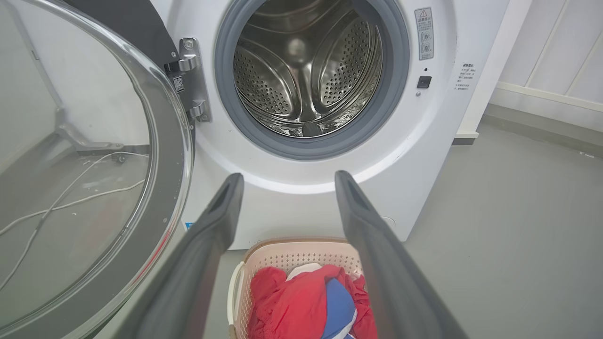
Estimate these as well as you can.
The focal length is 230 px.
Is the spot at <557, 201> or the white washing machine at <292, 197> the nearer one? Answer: the white washing machine at <292, 197>
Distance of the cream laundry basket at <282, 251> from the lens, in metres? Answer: 0.543 metres
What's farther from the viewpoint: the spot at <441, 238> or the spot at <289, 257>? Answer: the spot at <441, 238>
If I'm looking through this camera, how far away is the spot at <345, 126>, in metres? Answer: 0.503 metres
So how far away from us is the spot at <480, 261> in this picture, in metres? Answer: 0.664 metres
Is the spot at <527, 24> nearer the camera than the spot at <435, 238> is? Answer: no
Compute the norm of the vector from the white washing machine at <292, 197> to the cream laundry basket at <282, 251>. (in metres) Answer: 0.130 metres
